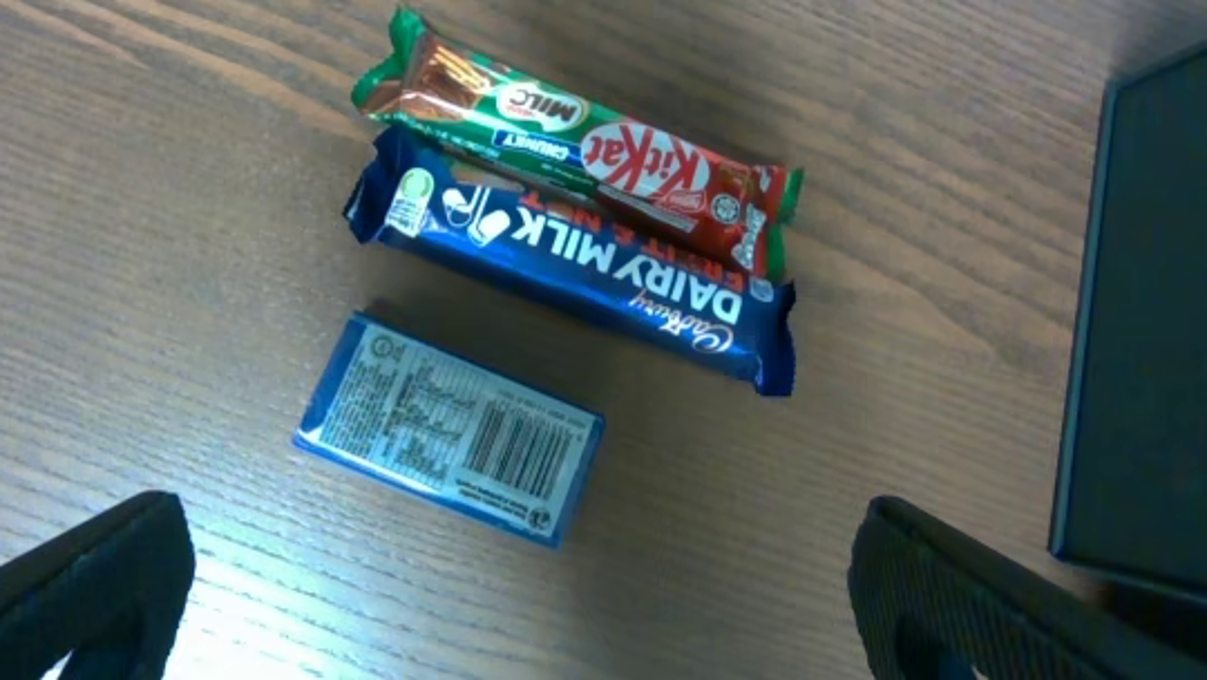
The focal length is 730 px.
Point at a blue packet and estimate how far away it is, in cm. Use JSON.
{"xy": [416, 419], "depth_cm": 19.4}
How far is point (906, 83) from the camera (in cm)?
26.4
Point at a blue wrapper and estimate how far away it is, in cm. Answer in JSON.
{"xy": [436, 209], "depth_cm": 21.2}
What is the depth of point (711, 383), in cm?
23.2
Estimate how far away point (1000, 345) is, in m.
0.251
